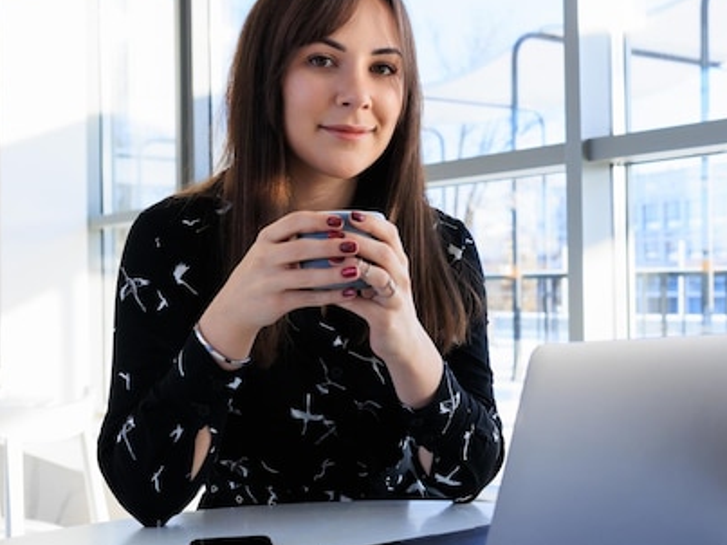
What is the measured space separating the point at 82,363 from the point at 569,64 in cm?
346

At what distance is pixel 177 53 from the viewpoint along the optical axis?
4068 mm

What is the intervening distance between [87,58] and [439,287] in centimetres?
406

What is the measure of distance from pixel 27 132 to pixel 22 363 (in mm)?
1072

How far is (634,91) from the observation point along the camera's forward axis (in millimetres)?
2199

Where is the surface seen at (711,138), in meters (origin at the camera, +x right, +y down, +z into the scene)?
(0.64, -0.25, 1.88)

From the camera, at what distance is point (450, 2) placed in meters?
2.71

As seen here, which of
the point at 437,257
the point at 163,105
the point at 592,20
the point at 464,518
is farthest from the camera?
the point at 163,105

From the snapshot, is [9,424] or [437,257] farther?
[9,424]

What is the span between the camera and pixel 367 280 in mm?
1073

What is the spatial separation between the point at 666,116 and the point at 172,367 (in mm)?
1321

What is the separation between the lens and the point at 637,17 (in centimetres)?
220

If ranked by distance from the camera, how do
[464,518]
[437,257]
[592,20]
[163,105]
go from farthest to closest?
[163,105], [592,20], [437,257], [464,518]

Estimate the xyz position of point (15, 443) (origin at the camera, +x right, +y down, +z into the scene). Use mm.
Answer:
(-789, 388, 2434)

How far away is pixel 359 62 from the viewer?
1373 millimetres

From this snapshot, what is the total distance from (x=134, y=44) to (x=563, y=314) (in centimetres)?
312

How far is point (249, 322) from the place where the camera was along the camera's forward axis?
112cm

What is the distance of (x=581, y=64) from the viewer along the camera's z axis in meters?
2.16

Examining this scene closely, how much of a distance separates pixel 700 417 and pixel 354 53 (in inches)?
27.7

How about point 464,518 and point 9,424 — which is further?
point 9,424

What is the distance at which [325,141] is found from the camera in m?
1.36

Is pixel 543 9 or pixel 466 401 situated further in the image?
pixel 543 9

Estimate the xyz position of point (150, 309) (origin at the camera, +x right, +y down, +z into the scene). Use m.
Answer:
(-0.27, 0.05, 1.35)
